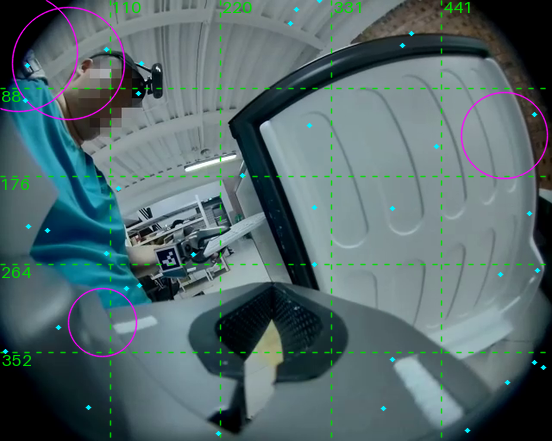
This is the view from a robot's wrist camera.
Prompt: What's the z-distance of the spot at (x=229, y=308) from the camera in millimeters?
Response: 62

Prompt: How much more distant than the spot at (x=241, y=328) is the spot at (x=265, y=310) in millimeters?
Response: 23

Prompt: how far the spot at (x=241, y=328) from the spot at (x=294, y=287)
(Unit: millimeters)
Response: 48

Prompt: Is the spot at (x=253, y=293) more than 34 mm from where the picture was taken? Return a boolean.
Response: True

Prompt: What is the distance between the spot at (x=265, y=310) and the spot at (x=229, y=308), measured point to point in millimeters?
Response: 39

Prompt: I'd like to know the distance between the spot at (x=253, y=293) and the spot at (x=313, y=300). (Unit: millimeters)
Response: 40

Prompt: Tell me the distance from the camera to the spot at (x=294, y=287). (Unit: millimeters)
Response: 92

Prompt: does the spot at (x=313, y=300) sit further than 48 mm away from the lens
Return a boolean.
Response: True

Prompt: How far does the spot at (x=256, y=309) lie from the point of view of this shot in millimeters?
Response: 78

